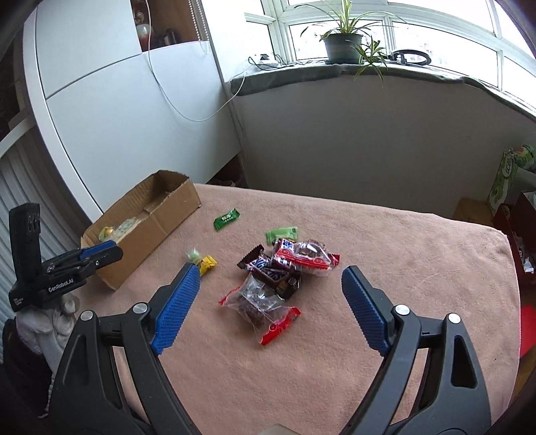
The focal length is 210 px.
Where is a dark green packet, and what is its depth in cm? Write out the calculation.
Pixel: (227, 219)
Edge pixels: (214, 226), (238, 212)
Size in the image = sqrt((238 - 214)^2 + (226 - 212)^2) = 28 px
Actual size ≈ 4.8 cm
Distance = focal length * actual size / size in the image = 210 * 4.8 / 28 = 36.0 cm
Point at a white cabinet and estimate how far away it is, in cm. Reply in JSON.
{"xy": [133, 110], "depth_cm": 42.1}
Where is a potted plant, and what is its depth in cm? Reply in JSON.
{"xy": [344, 43], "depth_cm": 46.2}
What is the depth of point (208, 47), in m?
0.573
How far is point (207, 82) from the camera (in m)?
0.630
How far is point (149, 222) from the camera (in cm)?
30.3
